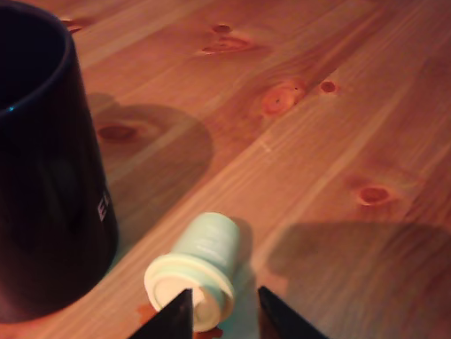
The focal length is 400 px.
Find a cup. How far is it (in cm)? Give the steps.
Location: (199, 262)
Edges: (174, 246), (233, 303)
Span in pixels = √((233 − 174)² + (303 − 246)²) = 82 px
Physical span ≈ 3.0 cm
Distance = focal length × physical span / span in pixels = 400 × 3.0 / 82 = 14.6 cm
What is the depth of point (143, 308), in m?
0.172
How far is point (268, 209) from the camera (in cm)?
20.9
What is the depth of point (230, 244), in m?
0.157
